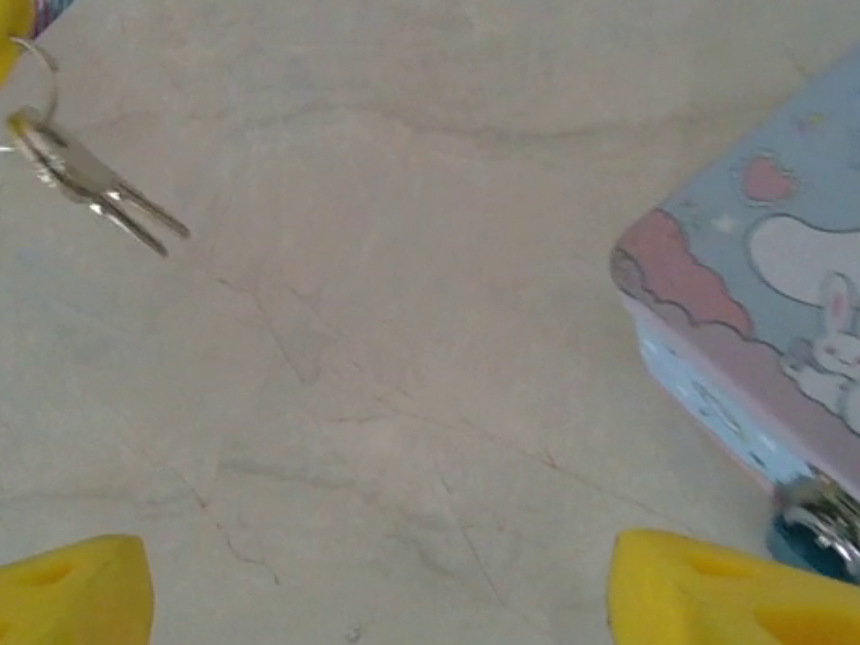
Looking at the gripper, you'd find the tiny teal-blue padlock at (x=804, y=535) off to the right in this shot.
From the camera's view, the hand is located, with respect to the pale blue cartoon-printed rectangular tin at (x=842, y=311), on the left.
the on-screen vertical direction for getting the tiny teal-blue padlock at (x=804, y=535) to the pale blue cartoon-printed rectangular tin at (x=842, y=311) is up
